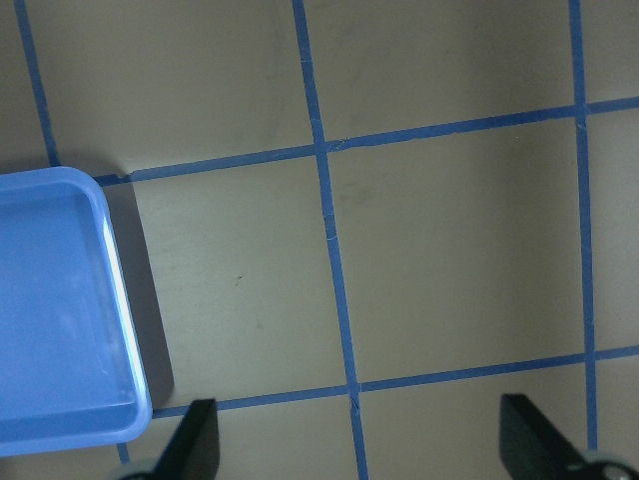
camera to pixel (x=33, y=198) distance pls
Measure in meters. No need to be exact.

That's 0.43 m.

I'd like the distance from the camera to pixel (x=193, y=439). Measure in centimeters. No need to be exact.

Somewhere near 12 cm.

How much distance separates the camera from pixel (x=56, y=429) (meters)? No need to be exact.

Depth: 0.45 m.

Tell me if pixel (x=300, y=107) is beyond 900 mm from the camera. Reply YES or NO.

NO.

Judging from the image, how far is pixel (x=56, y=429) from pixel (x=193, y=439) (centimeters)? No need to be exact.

I'd say 43 cm.

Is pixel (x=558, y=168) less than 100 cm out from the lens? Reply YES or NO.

YES.

